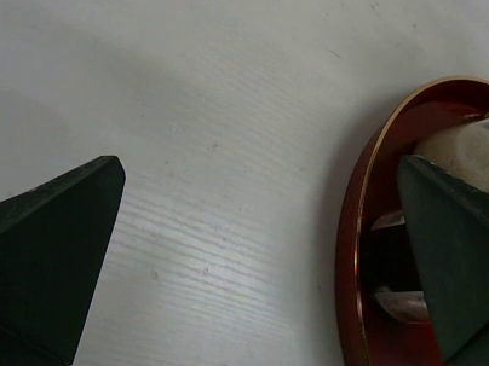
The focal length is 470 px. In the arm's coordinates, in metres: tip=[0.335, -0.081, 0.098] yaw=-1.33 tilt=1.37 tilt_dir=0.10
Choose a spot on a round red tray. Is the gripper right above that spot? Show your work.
Round red tray: pixel (385, 349)
Spot straight below the gripper: (157, 218)
Gap right in the image ≈ 0.134 m
Gap up in the image ≈ -0.055 m
Image right, in the arm's axes = (cos(yaw), sin(yaw)) = (cos(-1.33), sin(-1.33)) = (0.238, -0.971)
Image up, in the arm's axes = (-sin(yaw), cos(yaw)) = (0.971, 0.238)
Move = gap right * image right + gap up * image up = 0.134 * (0.238, -0.971) + (-0.055) * (0.971, 0.238) = (-0.022, -0.143) m
Goal = tip + move = (0.335, -0.081) + (-0.022, -0.143) = (0.313, -0.224) m
Length of the move = sqrt((-0.022)^2 + (-0.143)^2) = 0.145 m
Lined up (within 0.02 m)? 0.145 >= 0.02, so no
